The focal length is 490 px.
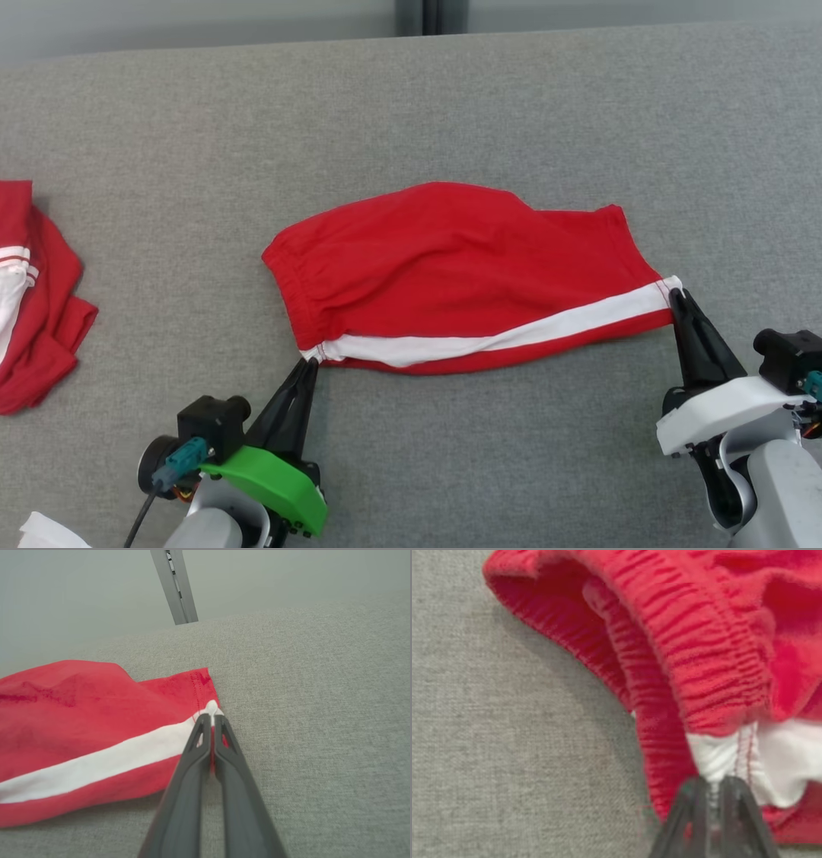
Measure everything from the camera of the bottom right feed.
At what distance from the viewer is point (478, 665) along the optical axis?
15.8 cm

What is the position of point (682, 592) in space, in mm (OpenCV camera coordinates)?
(15, -25, 110)

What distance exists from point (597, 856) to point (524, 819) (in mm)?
21

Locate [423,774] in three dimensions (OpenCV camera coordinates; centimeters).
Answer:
(-4.9, 1.8, 13.0)

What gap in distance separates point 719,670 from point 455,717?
0.254 ft

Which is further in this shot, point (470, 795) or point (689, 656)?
point (470, 795)

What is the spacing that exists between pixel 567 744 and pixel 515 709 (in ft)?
0.062

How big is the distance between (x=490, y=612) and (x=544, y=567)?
0.041m

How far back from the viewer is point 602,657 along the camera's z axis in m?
0.157

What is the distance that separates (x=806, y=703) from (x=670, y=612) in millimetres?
43

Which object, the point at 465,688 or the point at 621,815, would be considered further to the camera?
the point at 465,688

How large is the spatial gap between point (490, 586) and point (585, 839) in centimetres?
9.0

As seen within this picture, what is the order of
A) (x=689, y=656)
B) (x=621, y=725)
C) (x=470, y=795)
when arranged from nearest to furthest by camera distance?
(x=689, y=656)
(x=470, y=795)
(x=621, y=725)

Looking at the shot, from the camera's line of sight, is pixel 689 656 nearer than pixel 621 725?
Yes

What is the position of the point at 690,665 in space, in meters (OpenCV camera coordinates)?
(0.016, -0.009, 0.106)

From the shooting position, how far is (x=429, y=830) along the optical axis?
120 millimetres

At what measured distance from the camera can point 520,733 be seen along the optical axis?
0.142 m

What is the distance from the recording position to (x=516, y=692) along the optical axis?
0.500ft

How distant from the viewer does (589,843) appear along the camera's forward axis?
0.398 ft

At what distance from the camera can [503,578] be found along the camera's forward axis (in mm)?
167

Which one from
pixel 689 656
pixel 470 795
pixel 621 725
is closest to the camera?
pixel 689 656

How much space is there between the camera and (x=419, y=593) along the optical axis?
17.9cm

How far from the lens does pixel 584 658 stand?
0.160 meters
